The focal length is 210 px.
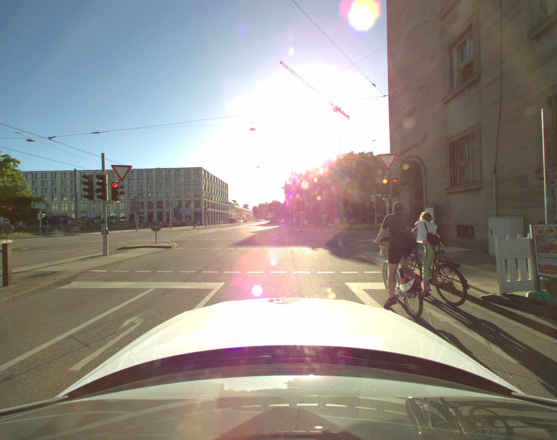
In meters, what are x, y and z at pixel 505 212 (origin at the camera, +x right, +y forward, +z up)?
(7.52, 7.04, 0.21)

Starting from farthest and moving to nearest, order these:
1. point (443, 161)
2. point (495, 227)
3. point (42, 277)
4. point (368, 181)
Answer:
1. point (368, 181)
2. point (443, 161)
3. point (495, 227)
4. point (42, 277)

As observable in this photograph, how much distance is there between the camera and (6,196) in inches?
1383

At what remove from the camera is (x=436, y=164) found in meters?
10.1

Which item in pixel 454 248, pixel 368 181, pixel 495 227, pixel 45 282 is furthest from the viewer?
pixel 368 181

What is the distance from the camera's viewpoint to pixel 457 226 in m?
9.05

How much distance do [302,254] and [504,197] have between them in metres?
7.42

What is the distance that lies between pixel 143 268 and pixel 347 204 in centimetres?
4709

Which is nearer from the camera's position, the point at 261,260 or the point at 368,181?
the point at 261,260

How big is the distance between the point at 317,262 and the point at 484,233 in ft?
20.8

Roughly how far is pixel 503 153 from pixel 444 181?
103 inches

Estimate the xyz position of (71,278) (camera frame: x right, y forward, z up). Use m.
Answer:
(-5.80, 5.72, -1.61)

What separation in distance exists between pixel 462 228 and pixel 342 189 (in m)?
33.9

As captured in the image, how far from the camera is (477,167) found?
792 cm

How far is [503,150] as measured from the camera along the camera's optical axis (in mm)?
7024

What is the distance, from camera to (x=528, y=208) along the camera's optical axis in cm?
636

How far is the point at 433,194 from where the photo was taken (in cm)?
1041

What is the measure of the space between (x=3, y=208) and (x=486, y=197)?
64.0m

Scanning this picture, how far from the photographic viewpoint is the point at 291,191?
4850 centimetres

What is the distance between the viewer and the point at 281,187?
52.6 m

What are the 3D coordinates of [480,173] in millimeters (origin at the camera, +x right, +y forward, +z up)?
(7462, 7842, 1681)

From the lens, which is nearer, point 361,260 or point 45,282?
point 45,282

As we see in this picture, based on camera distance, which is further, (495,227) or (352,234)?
(352,234)
